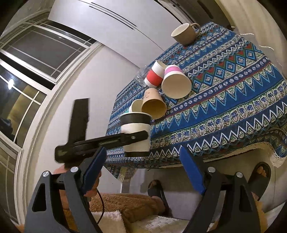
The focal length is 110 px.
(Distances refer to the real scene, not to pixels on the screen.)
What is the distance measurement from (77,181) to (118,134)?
10.2cm

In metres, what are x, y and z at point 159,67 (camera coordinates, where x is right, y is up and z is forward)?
(0.056, 0.167, 0.320)

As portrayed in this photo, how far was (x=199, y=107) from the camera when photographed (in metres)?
0.218

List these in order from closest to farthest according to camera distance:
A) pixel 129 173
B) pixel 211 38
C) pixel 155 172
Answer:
pixel 211 38 < pixel 129 173 < pixel 155 172

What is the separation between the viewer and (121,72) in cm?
143.1

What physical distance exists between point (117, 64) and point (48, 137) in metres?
1.313

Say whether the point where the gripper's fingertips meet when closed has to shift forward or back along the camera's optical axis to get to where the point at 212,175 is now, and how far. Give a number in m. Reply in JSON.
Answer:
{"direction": "back", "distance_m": 0.064}

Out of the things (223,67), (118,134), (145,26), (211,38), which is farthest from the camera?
(145,26)

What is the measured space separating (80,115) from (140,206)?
0.465 metres

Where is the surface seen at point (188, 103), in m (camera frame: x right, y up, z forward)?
(0.112, 0.040, 0.249)

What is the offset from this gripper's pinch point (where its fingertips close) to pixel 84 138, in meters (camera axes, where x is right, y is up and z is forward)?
(-0.091, 0.008, 0.025)

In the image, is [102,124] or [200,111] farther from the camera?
[102,124]

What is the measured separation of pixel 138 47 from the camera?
1.405 metres

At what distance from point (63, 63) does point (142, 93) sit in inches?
44.89

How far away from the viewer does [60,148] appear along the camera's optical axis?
0.128 metres

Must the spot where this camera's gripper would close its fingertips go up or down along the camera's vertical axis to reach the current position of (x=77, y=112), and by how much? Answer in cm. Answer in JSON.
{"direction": "up", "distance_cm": 4.9}

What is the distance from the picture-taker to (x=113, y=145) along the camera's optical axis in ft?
0.505

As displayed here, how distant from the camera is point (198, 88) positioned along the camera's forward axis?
23.9 cm

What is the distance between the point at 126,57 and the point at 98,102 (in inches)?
39.57

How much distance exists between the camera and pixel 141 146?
214mm

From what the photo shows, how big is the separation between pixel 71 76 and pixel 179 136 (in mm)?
1161

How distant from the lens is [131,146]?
21.3cm

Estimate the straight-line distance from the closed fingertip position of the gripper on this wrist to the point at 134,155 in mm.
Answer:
94

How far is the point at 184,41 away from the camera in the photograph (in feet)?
1.082

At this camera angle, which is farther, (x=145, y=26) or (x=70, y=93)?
(x=145, y=26)

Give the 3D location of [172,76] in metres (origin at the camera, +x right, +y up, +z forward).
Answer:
(0.069, 0.099, 0.233)

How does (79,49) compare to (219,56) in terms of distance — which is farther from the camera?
(79,49)
